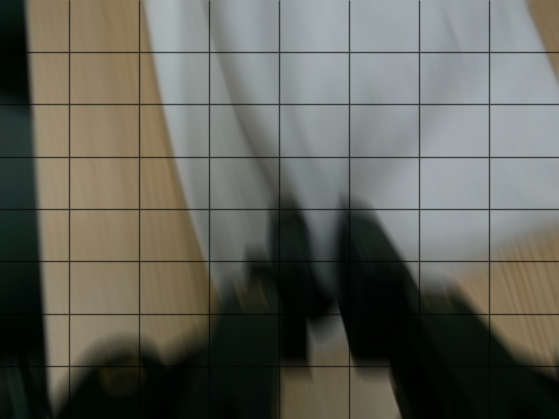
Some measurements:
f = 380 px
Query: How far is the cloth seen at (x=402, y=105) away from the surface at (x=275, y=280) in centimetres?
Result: 11.6 cm
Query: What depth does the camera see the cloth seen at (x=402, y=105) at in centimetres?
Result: 15.9 cm
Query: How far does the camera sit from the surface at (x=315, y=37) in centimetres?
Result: 15.0 cm
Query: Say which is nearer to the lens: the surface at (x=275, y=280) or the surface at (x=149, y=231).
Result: the surface at (x=275, y=280)
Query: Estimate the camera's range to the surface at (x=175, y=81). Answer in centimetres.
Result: 14.4 cm
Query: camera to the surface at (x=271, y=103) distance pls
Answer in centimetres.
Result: 12.1 cm
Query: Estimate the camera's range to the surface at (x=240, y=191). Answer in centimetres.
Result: 12.1 cm
